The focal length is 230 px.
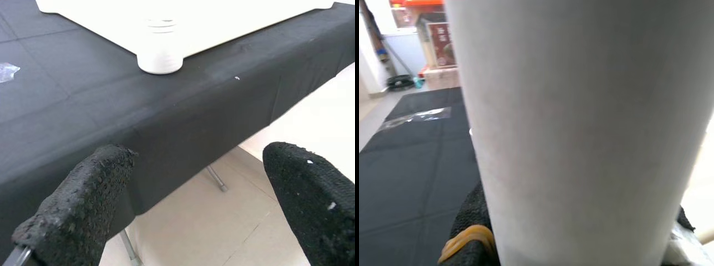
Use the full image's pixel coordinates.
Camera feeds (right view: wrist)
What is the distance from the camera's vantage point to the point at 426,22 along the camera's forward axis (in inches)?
35.46

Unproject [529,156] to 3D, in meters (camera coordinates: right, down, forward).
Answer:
(-0.001, 0.006, 0.048)

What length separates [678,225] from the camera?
0.065 meters

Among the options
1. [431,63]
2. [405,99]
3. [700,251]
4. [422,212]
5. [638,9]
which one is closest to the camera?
[638,9]

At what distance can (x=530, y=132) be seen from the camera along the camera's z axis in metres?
0.045

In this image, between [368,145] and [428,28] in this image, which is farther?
[428,28]

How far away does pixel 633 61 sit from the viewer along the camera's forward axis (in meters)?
0.037

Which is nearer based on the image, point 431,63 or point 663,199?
point 663,199

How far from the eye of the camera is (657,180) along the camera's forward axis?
0.160 feet

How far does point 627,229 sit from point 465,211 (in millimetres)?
44

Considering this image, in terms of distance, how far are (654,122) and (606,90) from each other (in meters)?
0.012

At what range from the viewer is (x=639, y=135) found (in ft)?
0.141

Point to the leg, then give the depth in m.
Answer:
[581,133], 0.043 m

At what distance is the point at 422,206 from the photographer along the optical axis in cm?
29.2

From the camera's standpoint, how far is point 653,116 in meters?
0.042

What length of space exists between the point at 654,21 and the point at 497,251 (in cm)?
6.6

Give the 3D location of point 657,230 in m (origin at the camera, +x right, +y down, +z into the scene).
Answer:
(0.032, 0.026, 0.057)

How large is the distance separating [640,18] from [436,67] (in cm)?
109.8
